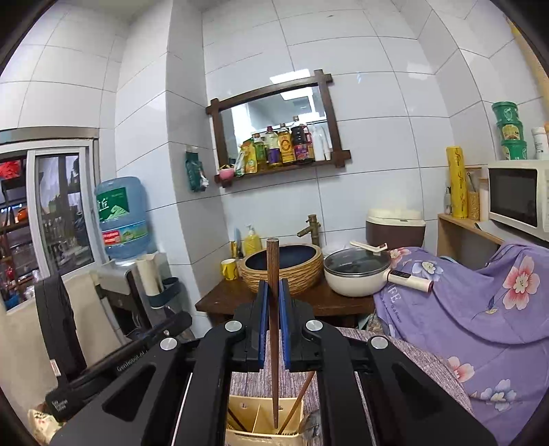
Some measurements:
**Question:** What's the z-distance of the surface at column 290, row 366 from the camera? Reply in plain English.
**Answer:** The camera is separated from the surface at column 290, row 366 by 6 cm.

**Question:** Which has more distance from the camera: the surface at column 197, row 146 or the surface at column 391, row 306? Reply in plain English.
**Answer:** Of the two, the surface at column 391, row 306 and the surface at column 197, row 146, the farther is the surface at column 197, row 146.

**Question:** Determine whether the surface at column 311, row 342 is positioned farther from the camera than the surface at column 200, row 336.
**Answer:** no

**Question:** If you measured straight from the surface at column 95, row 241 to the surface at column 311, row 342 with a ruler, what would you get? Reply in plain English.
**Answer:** The vector from the surface at column 95, row 241 to the surface at column 311, row 342 has a length of 128 cm.

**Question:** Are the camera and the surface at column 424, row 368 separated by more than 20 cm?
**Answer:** yes

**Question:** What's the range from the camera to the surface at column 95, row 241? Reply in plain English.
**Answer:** The surface at column 95, row 241 appears at a camera distance of 86 cm.

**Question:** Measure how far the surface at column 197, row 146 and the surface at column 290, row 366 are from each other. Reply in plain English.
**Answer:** The distance of the surface at column 197, row 146 from the surface at column 290, row 366 is about 121 cm.

